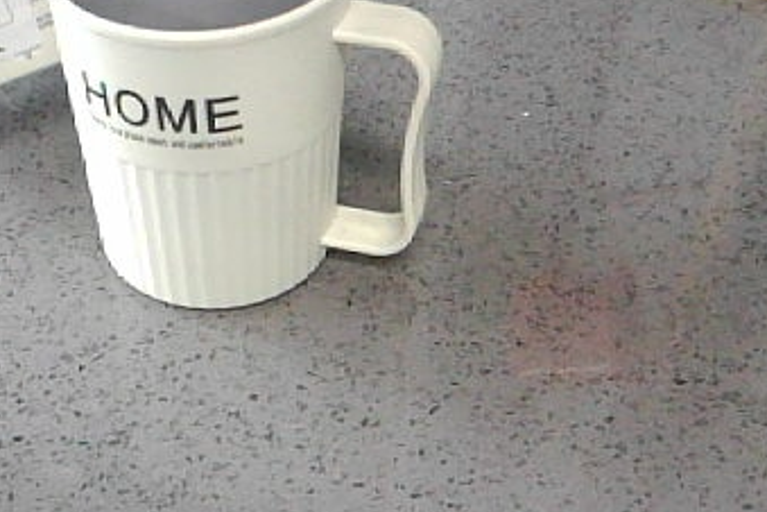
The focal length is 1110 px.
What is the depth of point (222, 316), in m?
0.345
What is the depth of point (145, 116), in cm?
29.4
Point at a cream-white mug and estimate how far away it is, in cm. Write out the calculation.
Position in the image: (216, 89)
Edges: (74, 125), (441, 44)
Size in the image = √((441 − 74)² + (125 − 44)²) = 376 px
Real size ≈ 10.3 cm
Distance from the camera = focal length × real size ÷ size in the image = 1110 × 10.3 ÷ 376 = 30.4 cm
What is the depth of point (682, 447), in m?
0.308
